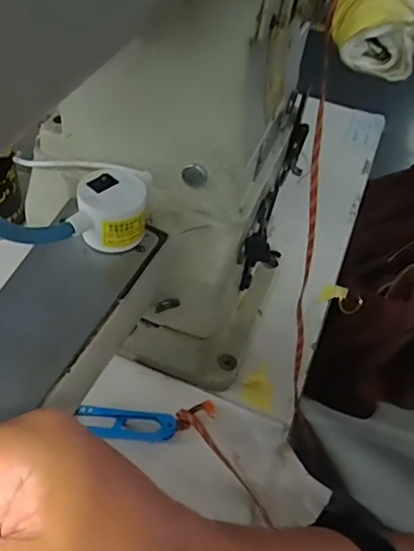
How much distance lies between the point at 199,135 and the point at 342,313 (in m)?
0.305

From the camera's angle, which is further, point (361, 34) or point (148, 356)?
point (148, 356)

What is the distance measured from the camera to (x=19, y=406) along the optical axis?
23.1 centimetres

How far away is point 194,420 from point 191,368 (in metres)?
0.057

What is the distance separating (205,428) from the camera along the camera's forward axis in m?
0.369

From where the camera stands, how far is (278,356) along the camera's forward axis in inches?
17.75

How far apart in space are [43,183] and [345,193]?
367 millimetres

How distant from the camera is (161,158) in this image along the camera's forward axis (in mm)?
312

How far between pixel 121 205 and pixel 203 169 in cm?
5.6

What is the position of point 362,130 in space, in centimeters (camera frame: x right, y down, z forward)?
(19.6, -18.3, 68.8)

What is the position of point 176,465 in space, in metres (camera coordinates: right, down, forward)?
(-0.020, 0.129, 0.358)

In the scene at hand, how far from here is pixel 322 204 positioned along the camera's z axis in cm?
60.5

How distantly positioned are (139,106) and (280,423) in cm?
24.5

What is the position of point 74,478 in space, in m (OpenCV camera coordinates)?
(-0.044, 0.067, 0.174)

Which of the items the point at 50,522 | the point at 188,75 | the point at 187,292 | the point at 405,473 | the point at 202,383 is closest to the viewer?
the point at 50,522

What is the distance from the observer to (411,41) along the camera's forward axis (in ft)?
0.775

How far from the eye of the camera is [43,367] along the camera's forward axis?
24.3cm

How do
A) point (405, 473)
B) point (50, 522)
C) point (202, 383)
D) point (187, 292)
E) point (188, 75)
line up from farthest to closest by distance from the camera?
point (405, 473)
point (202, 383)
point (187, 292)
point (188, 75)
point (50, 522)

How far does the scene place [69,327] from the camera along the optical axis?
10.27 inches

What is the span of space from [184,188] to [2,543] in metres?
0.213

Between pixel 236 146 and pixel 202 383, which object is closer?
pixel 236 146

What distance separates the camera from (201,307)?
1.183 ft

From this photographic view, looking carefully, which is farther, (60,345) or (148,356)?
(148,356)
